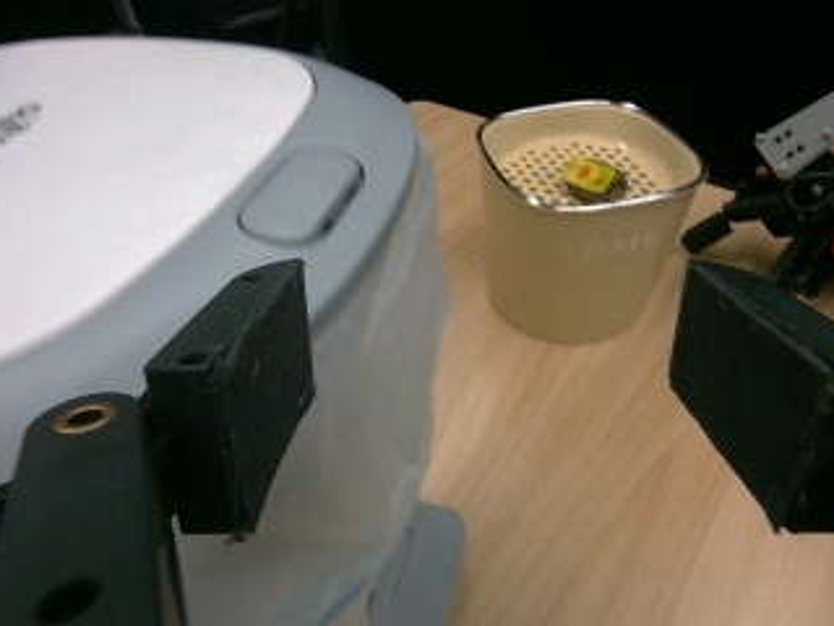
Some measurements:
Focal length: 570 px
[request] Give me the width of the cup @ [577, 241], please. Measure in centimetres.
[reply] About 13.4 centimetres, judging by the image.
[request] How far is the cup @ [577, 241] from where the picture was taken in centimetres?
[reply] I'd say 36.3 centimetres.
